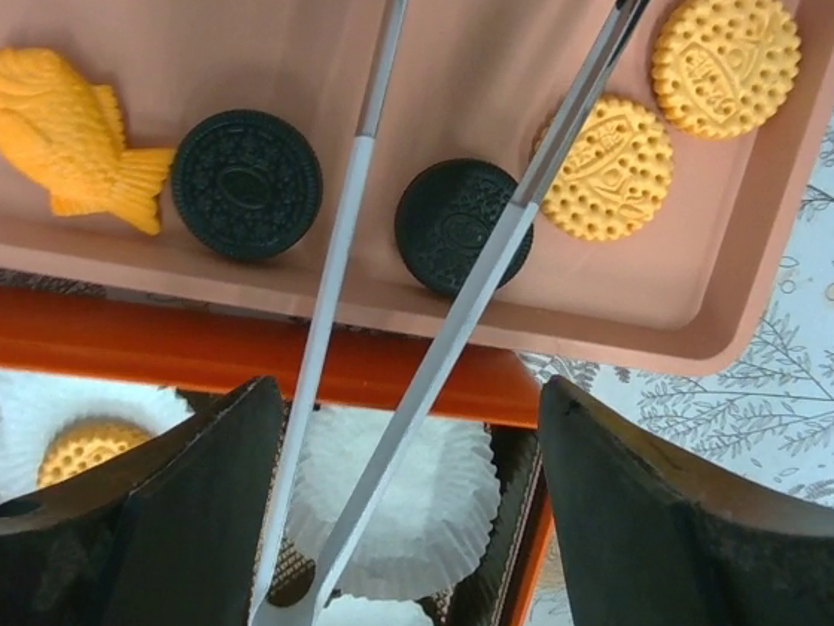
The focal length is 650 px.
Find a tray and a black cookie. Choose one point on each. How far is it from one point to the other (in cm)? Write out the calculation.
Tray: at (216, 27), depth ≈ 19.6 cm
Black cookie: at (247, 167), depth ≈ 19.6 cm
Offset across the image ≈ 4.4 cm
Depth offset = 19.6 − 19.6 = 0.0 cm
Total distance = √(offset across the image² + depth offset²) = √(4.4² + 0.0²) = 4.4 cm
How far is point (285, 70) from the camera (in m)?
0.202
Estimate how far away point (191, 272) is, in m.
0.201
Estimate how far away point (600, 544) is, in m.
0.099
